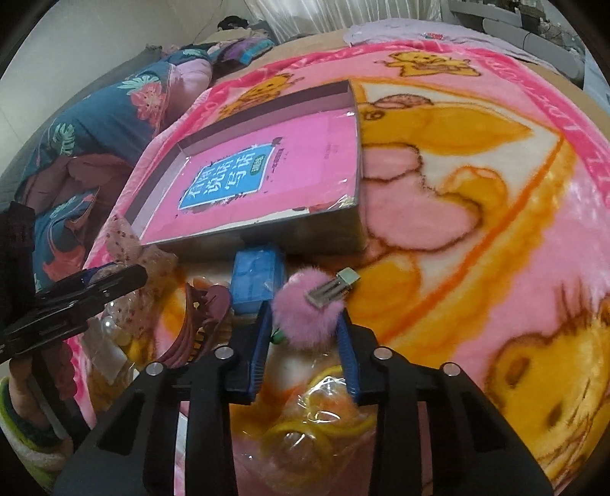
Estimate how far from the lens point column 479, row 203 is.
About 13.1 cm from the camera.
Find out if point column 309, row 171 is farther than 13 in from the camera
No
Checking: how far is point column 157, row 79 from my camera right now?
Somewhere near 42.8 cm.
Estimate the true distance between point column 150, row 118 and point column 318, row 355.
Approximately 64.5 cm.
